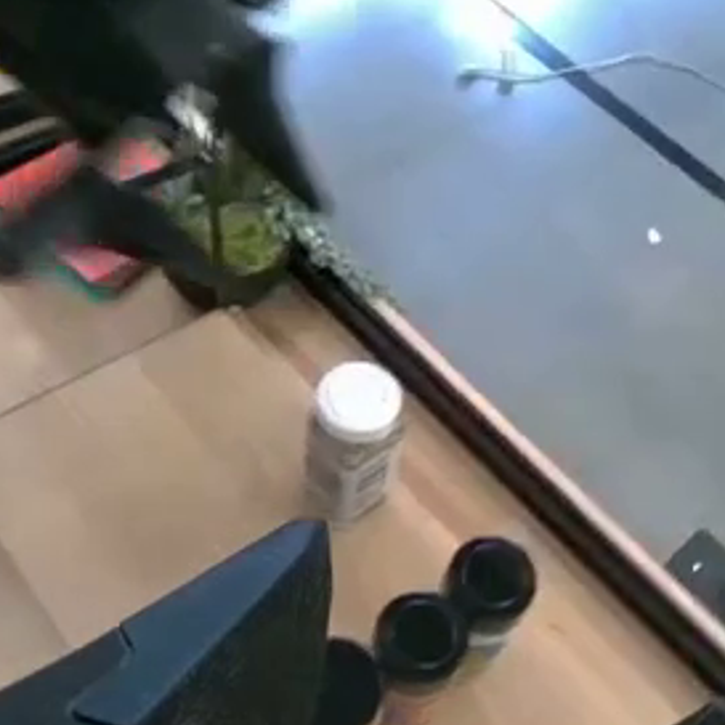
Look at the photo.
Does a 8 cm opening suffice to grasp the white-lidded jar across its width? yep
